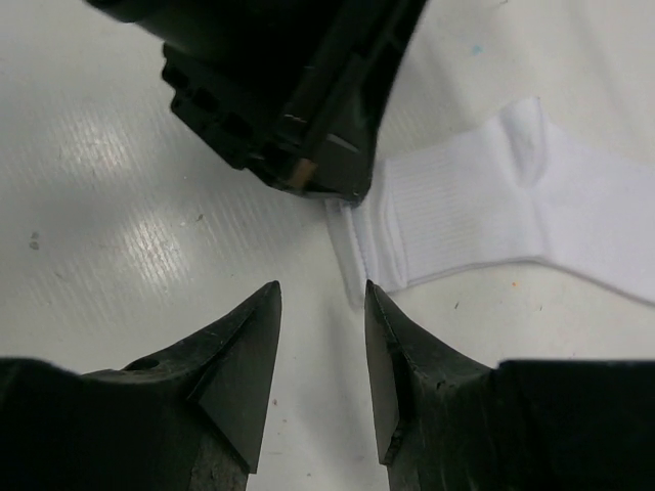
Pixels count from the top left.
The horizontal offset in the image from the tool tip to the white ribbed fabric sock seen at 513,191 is 11.2 cm to the right.
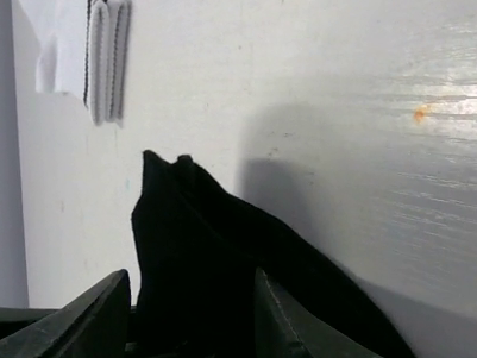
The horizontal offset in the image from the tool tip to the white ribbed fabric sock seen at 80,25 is 8.5 cm to the left.
